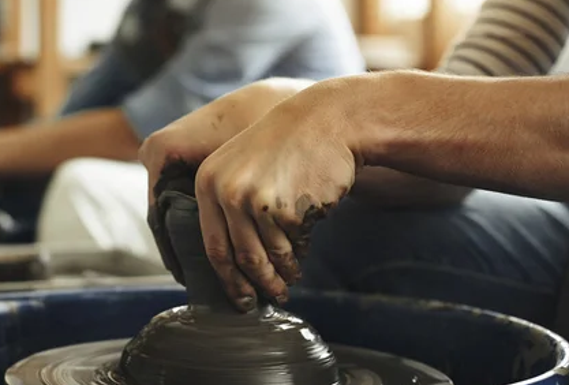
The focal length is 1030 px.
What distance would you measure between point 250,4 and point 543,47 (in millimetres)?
924

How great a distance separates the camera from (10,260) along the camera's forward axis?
59.2 inches

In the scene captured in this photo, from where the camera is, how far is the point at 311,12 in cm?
205

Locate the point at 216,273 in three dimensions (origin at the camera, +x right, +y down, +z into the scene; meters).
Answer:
(-0.05, 0.06, 0.77)

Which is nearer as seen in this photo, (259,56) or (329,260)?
(329,260)

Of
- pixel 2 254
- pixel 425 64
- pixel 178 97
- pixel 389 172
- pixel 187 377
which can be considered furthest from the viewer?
pixel 425 64

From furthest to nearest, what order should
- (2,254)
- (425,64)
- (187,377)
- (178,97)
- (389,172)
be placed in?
(425,64)
(178,97)
(2,254)
(389,172)
(187,377)

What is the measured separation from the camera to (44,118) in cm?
330

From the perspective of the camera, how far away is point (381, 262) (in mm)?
1073

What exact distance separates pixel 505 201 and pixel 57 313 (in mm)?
479

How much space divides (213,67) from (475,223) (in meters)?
1.04

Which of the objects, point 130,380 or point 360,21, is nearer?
point 130,380

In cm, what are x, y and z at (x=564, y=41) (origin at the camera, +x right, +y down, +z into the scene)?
(32, -17, 120)

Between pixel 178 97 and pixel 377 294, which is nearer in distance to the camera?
pixel 377 294

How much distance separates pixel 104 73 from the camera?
8.13 feet

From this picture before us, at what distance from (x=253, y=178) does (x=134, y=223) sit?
1.16 meters

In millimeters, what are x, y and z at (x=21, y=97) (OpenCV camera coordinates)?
(-910, -328, 3523)

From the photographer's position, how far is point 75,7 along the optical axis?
3.83 metres

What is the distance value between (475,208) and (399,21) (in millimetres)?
2974

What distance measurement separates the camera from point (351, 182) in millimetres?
727

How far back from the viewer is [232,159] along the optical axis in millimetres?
692

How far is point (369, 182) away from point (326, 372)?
11.1 inches

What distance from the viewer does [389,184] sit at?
3.35 ft
